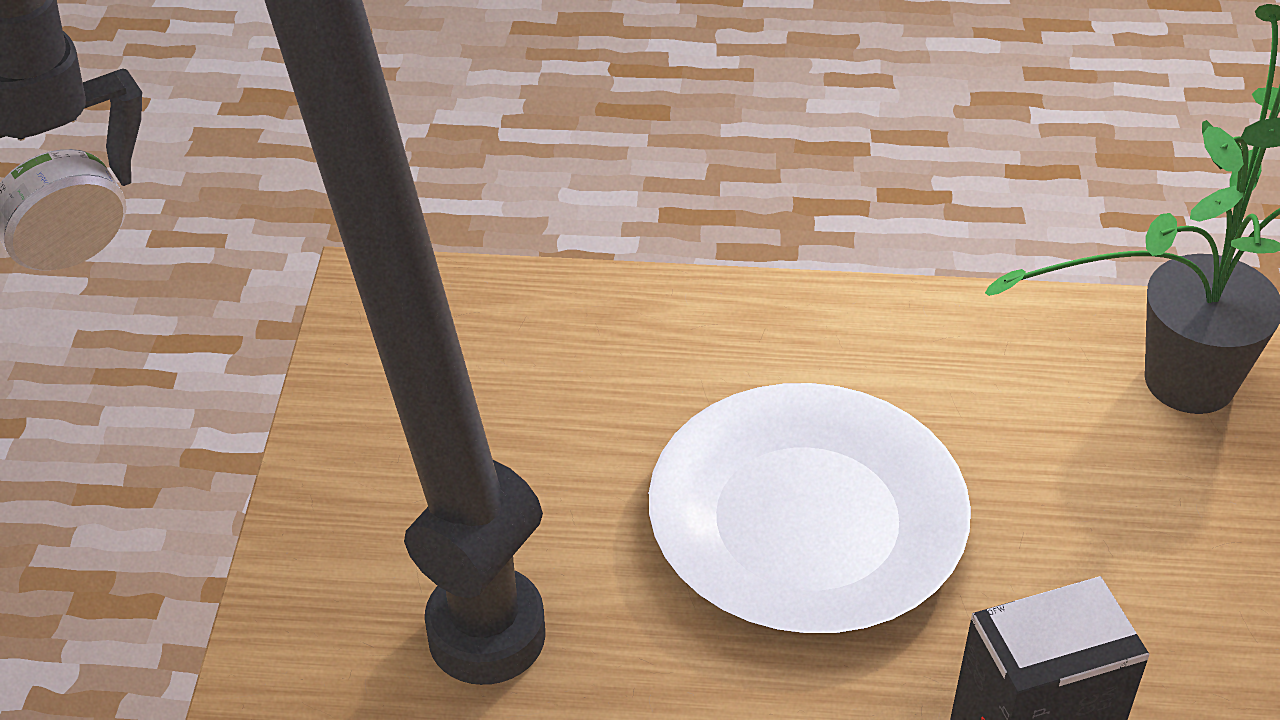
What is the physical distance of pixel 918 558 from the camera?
4.317ft

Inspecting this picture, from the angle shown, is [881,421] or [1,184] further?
[881,421]

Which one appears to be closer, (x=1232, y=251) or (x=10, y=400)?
(x=1232, y=251)

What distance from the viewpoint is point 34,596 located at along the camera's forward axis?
2.123 m

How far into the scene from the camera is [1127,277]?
2.473 meters

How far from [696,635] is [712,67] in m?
1.644

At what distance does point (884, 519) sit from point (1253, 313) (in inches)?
12.56

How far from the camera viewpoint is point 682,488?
4.462 ft

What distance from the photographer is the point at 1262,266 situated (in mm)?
2485

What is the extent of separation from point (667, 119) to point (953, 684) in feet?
5.175

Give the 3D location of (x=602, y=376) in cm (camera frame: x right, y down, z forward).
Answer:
(-3.0, 1.3, 145.8)

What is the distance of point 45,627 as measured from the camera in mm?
2093

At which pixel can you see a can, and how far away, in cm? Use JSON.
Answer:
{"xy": [59, 209], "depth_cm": 121.2}

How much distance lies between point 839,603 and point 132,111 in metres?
0.585

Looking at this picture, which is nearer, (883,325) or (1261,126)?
(1261,126)

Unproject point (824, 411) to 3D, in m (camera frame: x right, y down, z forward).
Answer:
(0.142, 0.040, 1.410)

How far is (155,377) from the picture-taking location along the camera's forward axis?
2.362 m

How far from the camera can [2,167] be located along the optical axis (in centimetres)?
265.2
